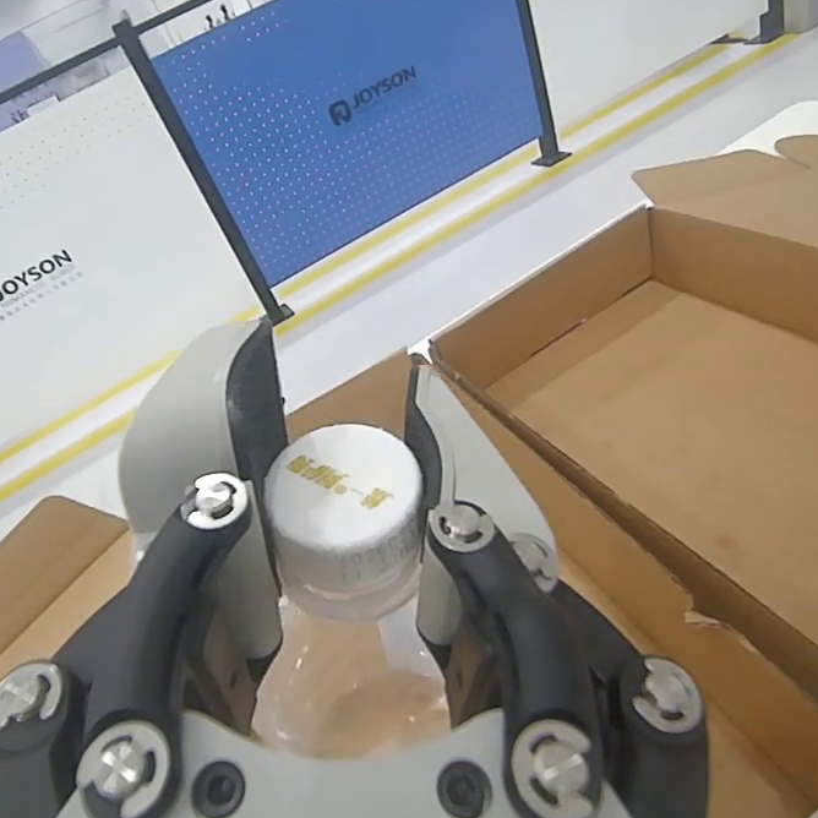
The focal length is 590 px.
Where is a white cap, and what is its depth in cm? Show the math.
Pixel: (343, 499)
Edge pixels: (344, 424), (344, 620)
Apparent size = 620 - 424 = 196 px
True size: about 4.0 cm
Depth = focal length * true size / apparent size = 590 * 4.0 / 196 = 12.0 cm
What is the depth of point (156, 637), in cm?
7.7
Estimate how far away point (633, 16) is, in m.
2.50
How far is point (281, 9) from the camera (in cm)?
199.5
